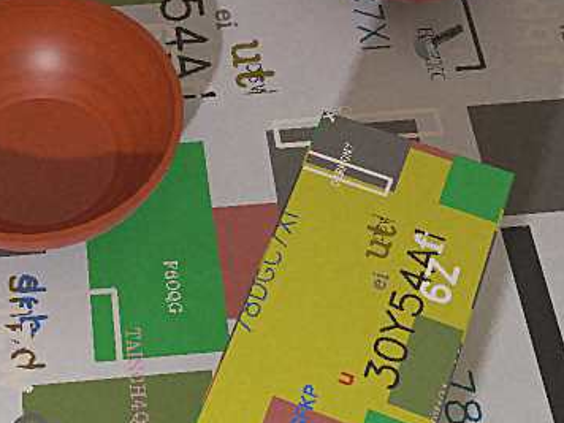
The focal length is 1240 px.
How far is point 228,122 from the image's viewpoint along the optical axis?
481 millimetres

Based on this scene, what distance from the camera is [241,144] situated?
1.562 feet

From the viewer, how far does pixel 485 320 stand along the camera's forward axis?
17.63 inches

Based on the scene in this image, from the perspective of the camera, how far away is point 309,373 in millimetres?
337

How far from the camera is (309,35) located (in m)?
0.505

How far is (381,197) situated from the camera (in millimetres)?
366

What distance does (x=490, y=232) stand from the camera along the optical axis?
36.4 centimetres

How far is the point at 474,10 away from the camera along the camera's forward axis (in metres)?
0.519
